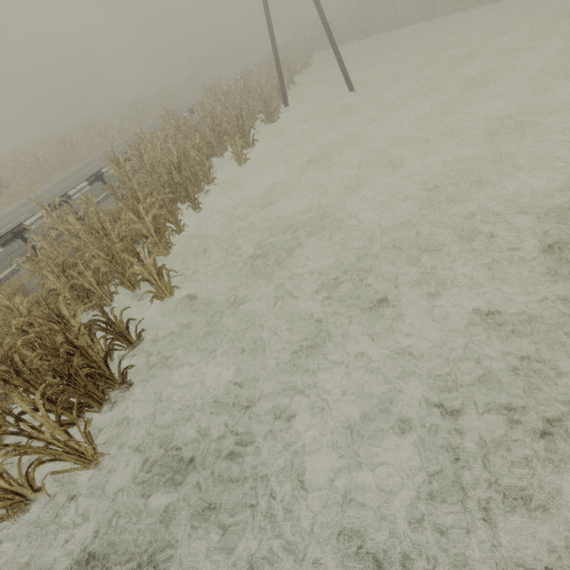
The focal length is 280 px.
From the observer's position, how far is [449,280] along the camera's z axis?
16.2 ft

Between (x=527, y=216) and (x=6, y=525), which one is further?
(x=527, y=216)

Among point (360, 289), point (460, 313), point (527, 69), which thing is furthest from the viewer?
point (527, 69)

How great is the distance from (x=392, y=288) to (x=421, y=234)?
1.70 metres

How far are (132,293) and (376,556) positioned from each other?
265 inches

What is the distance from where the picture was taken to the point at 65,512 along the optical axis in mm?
3680

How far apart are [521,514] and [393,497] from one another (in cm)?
114

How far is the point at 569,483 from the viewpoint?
9.06ft

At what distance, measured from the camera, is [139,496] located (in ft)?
11.8

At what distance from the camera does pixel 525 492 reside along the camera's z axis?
9.14 ft

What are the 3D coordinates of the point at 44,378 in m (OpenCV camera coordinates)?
(-3.19, 1.24, 3.77)

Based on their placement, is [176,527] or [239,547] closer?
[239,547]

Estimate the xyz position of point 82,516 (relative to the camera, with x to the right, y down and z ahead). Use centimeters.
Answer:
(-256, 292, 360)

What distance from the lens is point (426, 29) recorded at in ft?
90.3

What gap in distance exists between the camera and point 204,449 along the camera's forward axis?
12.6 ft

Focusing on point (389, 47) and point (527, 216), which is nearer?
point (527, 216)

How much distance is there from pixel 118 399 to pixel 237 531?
2.93 meters

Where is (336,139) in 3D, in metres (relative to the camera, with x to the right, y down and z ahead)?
(2.08, -5.93, 11.60)

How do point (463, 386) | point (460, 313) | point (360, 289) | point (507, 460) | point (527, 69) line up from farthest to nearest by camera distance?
1. point (527, 69)
2. point (360, 289)
3. point (460, 313)
4. point (463, 386)
5. point (507, 460)

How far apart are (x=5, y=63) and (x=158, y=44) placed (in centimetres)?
3369

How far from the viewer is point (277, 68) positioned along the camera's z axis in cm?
1548

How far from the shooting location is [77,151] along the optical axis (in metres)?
20.7

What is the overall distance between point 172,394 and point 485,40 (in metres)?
25.6
